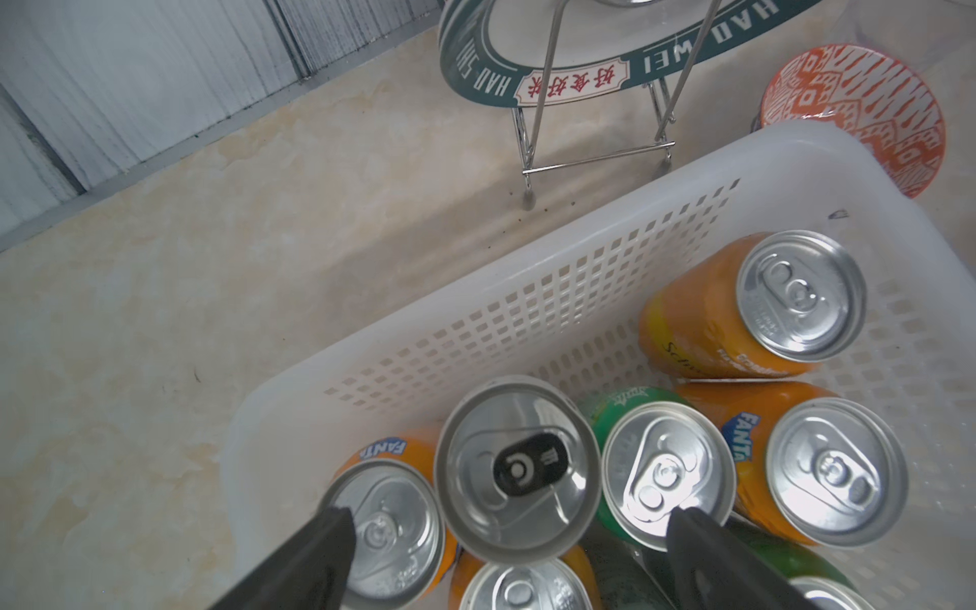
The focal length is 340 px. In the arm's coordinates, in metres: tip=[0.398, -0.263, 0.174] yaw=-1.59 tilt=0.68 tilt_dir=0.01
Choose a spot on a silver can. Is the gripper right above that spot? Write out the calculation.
Silver can: pixel (518, 469)
Going straight down, the gripper lands at: (498, 497)
Error right in the picture ≈ 0.006 m
Error up in the picture ≈ 0.007 m
Picture right, in the arm's axes = (cos(yaw), sin(yaw)) = (cos(-1.59), sin(-1.59)) = (-0.019, -1.000)
Picture up, in the arm's axes = (-sin(yaw), cos(yaw)) = (1.000, -0.019)
Move = error right * picture right + error up * picture up = 0.006 * (-0.019, -1.000) + 0.007 * (1.000, -0.019) = (0.007, -0.006) m
New position = tip + move = (0.398, -0.263) + (0.007, -0.006) = (0.405, -0.269) m
Length of the move = sqrt(0.007^2 + (-0.006)^2) = 0.009 m
Lined up (within 0.02 m)? 0.009 < 0.02, so yes
